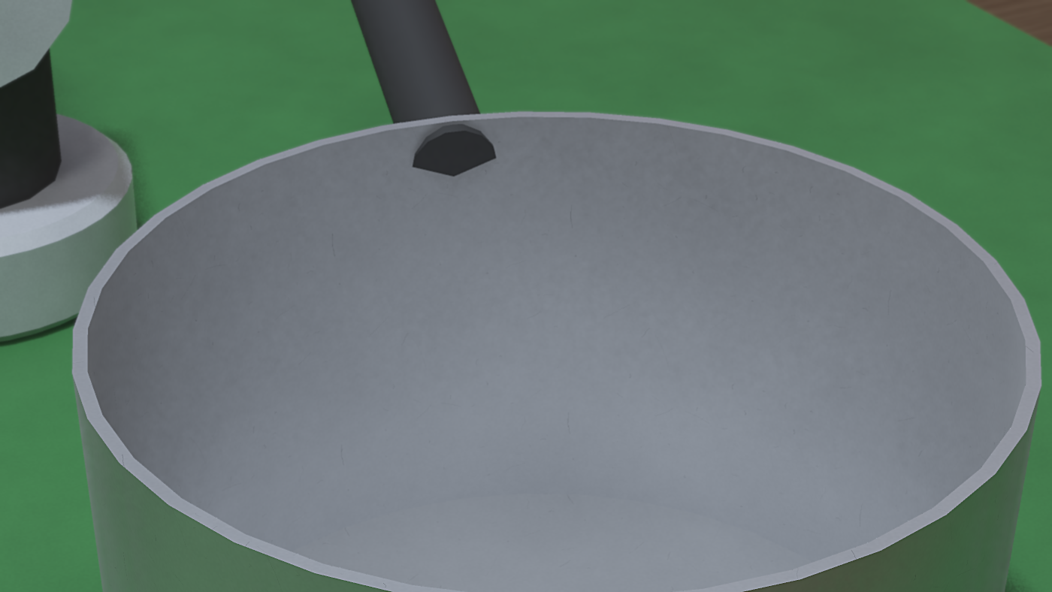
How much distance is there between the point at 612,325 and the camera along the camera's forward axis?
1.890 ft

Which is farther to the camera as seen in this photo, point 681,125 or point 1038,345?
point 681,125

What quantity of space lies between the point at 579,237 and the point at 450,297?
0.037 m

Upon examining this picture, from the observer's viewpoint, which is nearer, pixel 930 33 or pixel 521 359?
pixel 521 359

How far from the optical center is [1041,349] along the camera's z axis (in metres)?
0.678

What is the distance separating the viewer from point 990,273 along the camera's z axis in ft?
1.587

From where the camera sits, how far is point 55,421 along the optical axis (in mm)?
639

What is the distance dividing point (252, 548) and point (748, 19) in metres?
0.549

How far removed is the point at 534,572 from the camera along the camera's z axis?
0.572m

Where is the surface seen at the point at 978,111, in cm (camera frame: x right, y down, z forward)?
(16.8, -6.9, 82.7)

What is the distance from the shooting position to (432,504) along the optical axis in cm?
59.8

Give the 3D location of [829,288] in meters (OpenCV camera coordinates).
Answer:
(0.074, -0.002, 0.541)

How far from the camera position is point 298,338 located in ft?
1.814

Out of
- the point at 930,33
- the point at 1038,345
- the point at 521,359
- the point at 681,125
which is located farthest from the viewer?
the point at 930,33

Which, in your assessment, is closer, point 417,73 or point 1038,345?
point 1038,345

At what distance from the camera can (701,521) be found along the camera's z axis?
592 millimetres

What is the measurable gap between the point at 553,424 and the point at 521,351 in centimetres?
2.4

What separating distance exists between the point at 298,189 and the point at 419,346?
61 mm

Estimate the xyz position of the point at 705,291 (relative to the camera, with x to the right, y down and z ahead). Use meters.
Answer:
(0.046, -0.001, 0.564)

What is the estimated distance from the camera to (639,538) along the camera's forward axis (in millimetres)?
585

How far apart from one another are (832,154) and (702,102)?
61 mm

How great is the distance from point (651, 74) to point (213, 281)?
0.361 m

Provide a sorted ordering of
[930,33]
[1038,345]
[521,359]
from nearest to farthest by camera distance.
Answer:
1. [1038,345]
2. [521,359]
3. [930,33]
